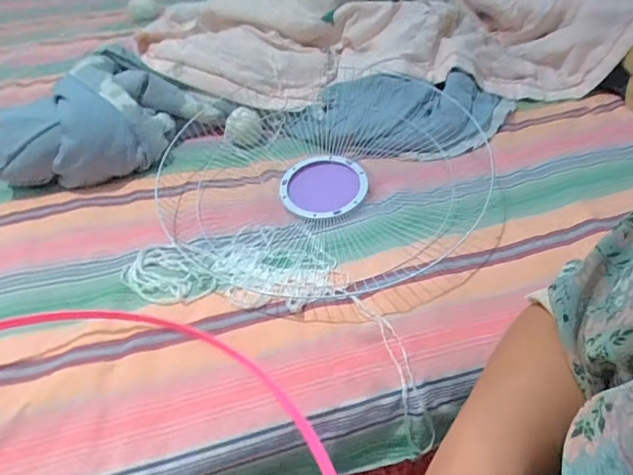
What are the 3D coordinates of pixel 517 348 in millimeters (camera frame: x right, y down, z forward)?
(151, 84, 330)

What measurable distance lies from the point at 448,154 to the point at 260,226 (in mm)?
318

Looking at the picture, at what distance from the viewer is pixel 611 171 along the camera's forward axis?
639mm

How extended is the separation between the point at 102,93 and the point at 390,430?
59.9 cm

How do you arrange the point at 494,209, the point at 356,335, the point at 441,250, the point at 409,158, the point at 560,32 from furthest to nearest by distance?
the point at 560,32 > the point at 409,158 > the point at 494,209 > the point at 441,250 > the point at 356,335

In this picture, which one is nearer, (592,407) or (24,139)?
(592,407)

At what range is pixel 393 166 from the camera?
0.675m

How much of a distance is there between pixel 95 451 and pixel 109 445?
1.1 cm

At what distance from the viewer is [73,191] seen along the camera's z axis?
2.099ft

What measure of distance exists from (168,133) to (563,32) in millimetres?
775

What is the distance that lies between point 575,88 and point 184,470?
88.0 centimetres

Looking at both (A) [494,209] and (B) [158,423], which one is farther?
(A) [494,209]

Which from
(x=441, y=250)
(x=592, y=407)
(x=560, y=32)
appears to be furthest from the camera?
(x=560, y=32)

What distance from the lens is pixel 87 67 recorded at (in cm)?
70.3

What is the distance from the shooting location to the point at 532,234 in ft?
1.759

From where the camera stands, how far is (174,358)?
17.35 inches

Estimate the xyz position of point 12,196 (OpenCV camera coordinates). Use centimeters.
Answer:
(-43.9, -5.9, 63.7)

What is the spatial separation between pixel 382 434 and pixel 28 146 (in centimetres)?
56.9

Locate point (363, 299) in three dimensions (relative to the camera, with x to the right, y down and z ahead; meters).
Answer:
(0.050, 0.066, 0.473)

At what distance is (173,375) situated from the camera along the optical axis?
0.432 m

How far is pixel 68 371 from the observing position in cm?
42.7

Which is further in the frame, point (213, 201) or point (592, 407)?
point (213, 201)

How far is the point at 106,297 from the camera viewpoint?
1.631 feet
